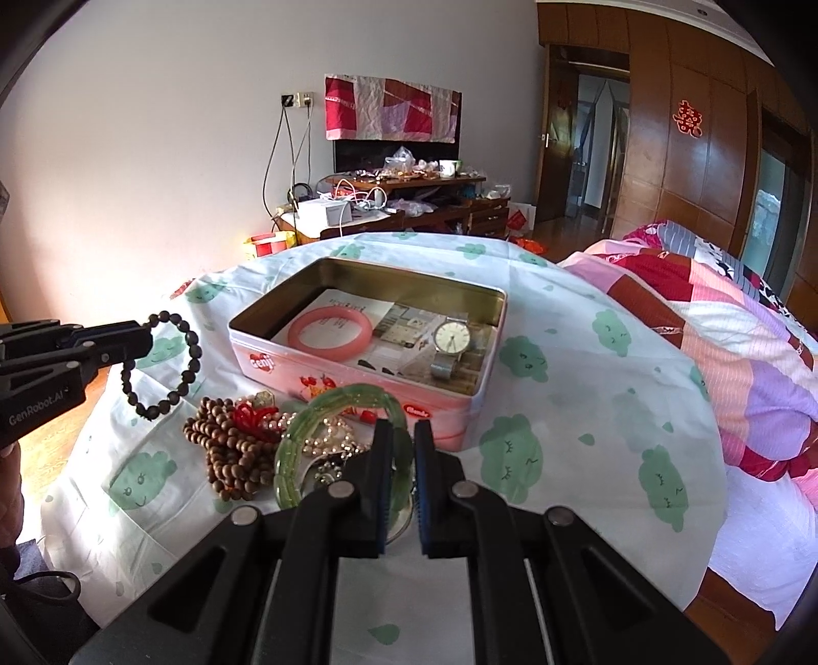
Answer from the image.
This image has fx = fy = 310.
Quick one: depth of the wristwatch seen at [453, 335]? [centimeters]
It's 25.2 cm away.
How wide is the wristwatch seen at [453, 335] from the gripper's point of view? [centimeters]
Maybe 2.7 cm.
